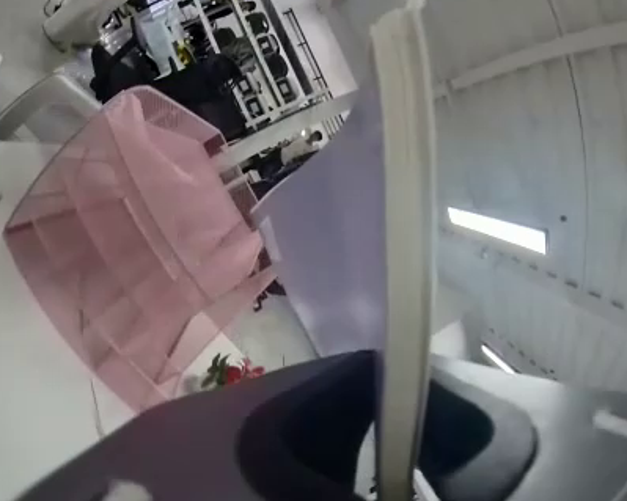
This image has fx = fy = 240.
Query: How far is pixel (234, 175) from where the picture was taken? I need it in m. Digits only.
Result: 0.498
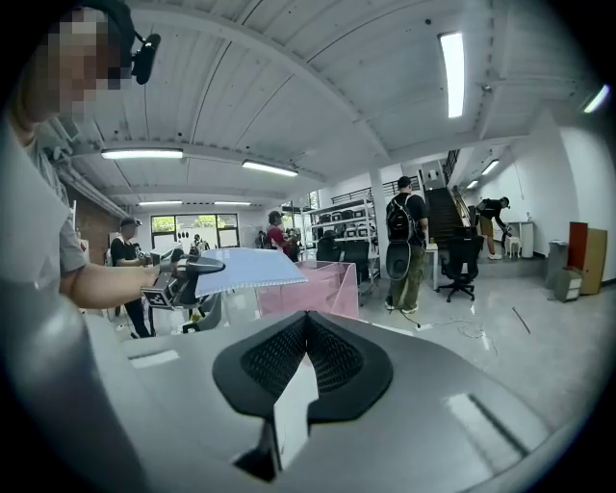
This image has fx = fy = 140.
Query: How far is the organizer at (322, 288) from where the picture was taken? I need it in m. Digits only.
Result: 0.565
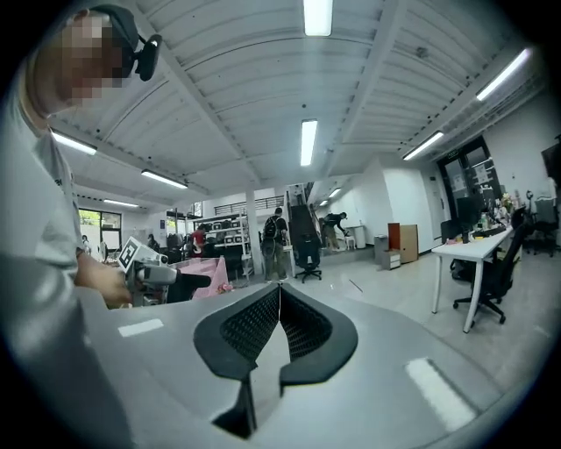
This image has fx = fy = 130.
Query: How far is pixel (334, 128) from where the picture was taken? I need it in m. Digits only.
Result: 2.037
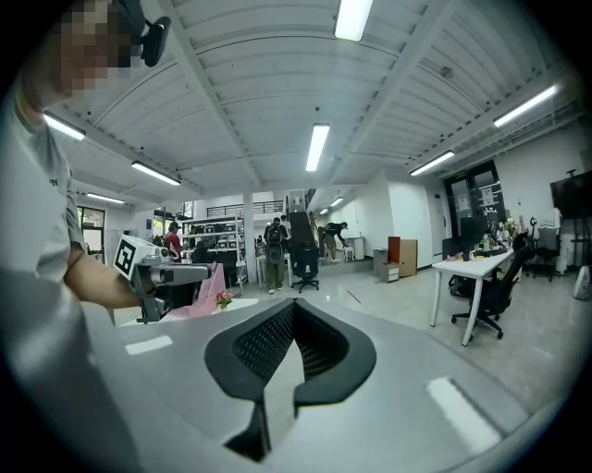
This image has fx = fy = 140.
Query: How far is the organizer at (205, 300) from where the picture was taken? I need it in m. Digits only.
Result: 0.752
